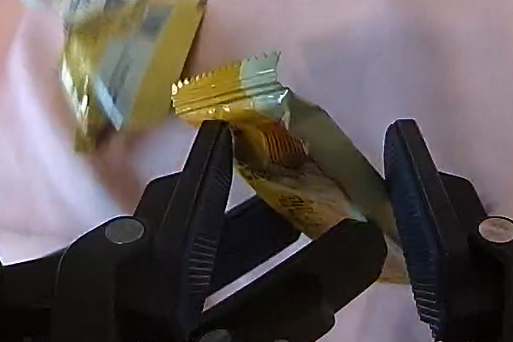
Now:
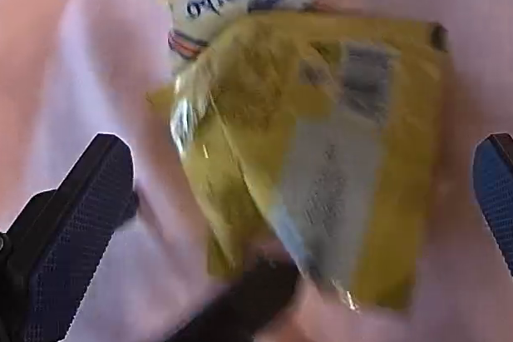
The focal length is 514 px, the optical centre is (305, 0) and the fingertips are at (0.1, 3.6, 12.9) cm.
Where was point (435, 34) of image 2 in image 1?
out of view
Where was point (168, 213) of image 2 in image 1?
[60, 142]
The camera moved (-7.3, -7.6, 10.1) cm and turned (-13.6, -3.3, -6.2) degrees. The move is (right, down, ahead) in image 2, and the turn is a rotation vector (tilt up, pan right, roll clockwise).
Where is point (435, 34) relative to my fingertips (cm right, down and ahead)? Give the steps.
In image 1: out of view, so can't triangulate
Depth ≈ 15.2 cm
Right of the camera = (x - centre x) · depth / focal length = (435 - 305) · 15.2 / 514 = 3.8 cm
Down from the camera = (y - centre y) · depth / focal length = (34 - 0) · 15.2 / 514 = 1.0 cm
Offset = (right, down, depth) - fingertips = (3.8, 1.0, 15.2) - (0.1, 3.6, 12.9) = (3.7, -2.6, 2.3) cm
Between the fingers? no
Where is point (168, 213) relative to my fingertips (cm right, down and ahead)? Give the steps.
In image 1: (60, 142)
Lens distortion: significant, but it mostly cancels in the depth
Corrected for the turn = (60, 142) rotated by (13.6, 3.3, 6.2) degrees = (95, -9)
Parallax in y = -9 - 213 = -222 px
Pixels from centre = -9 - 0 = -9 px
Depth = (focal length · move down - pixels from centre · move ahead) / parallax = (514 · (-7.6) - (-9) · 10.1) / (-222) = (-3906.4 - (-90.9)) / (-222) = -3815.5 / (-222) = 17.2 cm
Right of the camera ≈ -5.0 cm
Down from the camera ≈ 7.8 cm
Offset = (right, down, depth) - fingertips = (-5.0, 7.8, 17.2) - (0.1, 3.6, 12.9) = (-5.1, 4.2, 4.3) cm
Between the fingers? no
